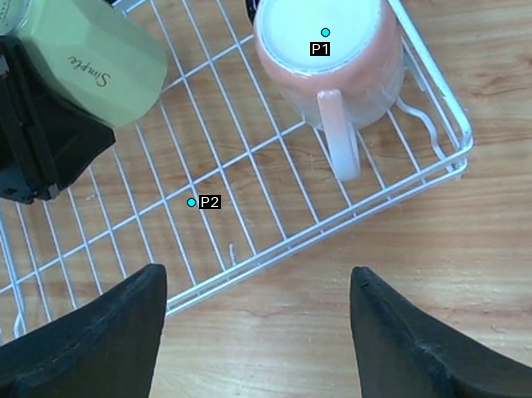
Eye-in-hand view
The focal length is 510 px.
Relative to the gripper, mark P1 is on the right.
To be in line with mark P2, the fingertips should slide 2.8 inches left.
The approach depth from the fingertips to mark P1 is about 7.1 inches.
